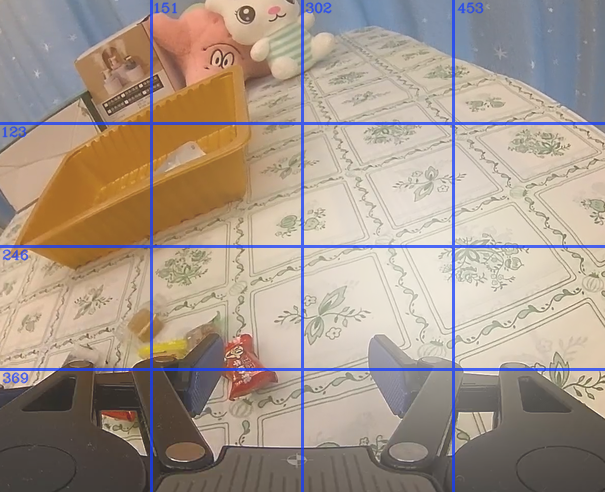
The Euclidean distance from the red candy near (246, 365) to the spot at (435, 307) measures 10 centimetres.
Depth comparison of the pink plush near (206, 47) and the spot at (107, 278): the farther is the pink plush near (206, 47).
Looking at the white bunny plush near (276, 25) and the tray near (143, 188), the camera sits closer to the tray.
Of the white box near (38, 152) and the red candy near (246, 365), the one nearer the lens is the red candy.
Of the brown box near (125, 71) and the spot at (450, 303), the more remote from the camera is the brown box near (125, 71).
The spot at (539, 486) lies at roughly 4 centimetres from the camera.
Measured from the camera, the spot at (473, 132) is 30 centimetres away.
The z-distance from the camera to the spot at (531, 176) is 24 centimetres.
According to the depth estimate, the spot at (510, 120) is 29 centimetres from the camera.
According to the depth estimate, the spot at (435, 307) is 19 centimetres from the camera.
